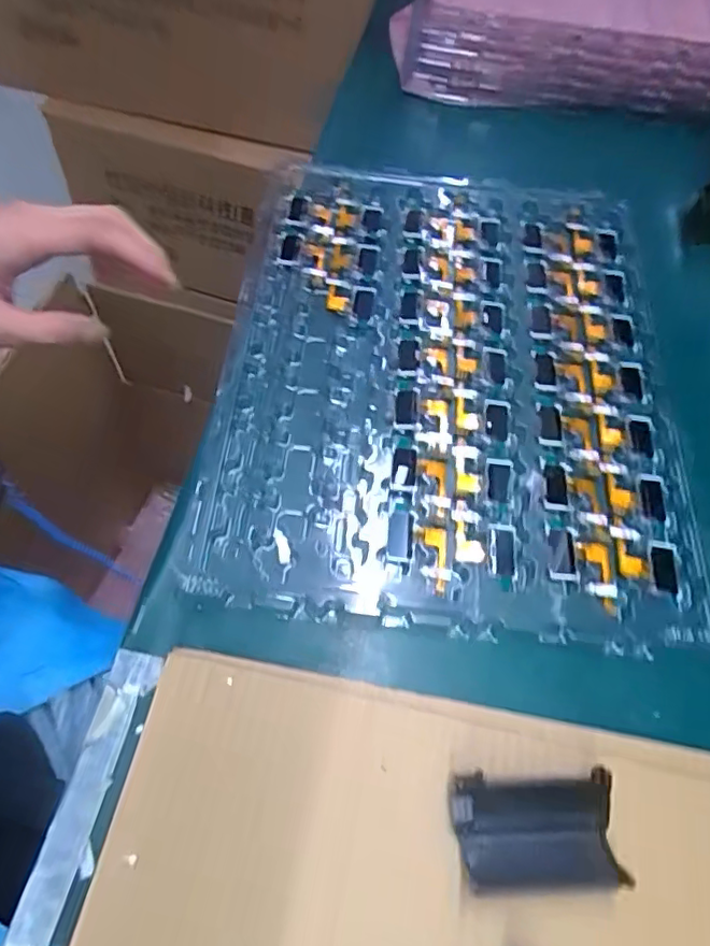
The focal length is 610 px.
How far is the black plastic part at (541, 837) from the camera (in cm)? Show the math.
Opposite edges: (452, 777), (634, 883)
Physical span ≈ 9.5 cm
Span in the image = √((634 − 452)² + (883 − 777)²) = 211 px
Distance = focal length × physical span / span in the image = 610 × 9.5 / 211 = 27.5 cm
